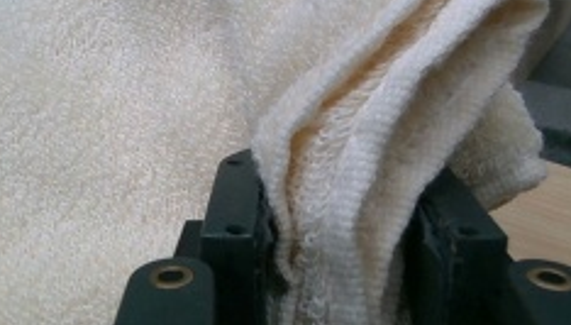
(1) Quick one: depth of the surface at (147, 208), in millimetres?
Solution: 106 millimetres
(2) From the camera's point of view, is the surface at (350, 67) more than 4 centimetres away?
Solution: yes
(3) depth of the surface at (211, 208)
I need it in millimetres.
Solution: 80 millimetres
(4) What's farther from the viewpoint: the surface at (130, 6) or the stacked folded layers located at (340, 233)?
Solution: the surface at (130, 6)
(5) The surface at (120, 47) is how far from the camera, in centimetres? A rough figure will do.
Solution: 12 centimetres
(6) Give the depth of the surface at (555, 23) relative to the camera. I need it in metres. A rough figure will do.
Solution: 1.64 metres
